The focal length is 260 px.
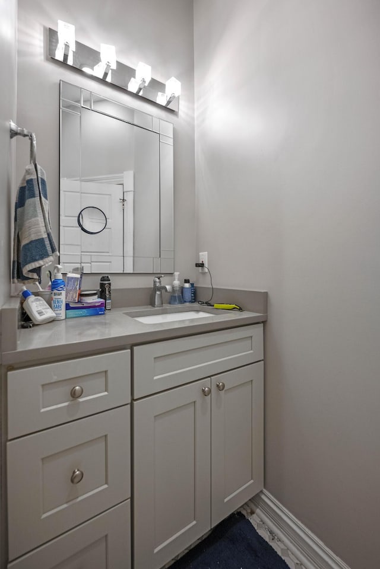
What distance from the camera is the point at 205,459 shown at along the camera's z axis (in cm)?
98

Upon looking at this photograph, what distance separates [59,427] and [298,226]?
1065 mm

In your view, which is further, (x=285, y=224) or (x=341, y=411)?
(x=285, y=224)

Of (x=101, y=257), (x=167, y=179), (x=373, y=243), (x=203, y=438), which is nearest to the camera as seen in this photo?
(x=373, y=243)

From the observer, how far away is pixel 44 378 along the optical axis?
26.0 inches

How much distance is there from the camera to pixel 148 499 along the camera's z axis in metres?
0.84

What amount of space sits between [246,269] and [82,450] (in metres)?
0.99

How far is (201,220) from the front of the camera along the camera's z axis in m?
1.64

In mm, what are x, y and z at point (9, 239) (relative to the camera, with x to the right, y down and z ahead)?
(-642, -162, 924)

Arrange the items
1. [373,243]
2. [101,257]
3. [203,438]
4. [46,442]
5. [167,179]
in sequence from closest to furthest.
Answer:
1. [46,442]
2. [373,243]
3. [203,438]
4. [101,257]
5. [167,179]

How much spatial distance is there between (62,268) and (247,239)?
35.4 inches

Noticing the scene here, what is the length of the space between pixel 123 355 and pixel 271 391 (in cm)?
74

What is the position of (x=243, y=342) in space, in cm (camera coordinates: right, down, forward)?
(23, 25, 113)

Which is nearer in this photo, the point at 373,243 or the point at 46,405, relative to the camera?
the point at 46,405

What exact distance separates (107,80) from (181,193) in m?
0.68

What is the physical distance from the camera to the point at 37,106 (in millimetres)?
1153

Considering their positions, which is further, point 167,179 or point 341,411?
point 167,179

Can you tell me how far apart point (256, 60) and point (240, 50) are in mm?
178

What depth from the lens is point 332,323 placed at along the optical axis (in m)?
0.94

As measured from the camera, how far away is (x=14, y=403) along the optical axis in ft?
2.05

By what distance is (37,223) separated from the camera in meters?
0.89

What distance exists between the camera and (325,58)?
3.10 ft

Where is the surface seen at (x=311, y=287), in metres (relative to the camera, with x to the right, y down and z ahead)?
(0.47, 0.01, 1.01)
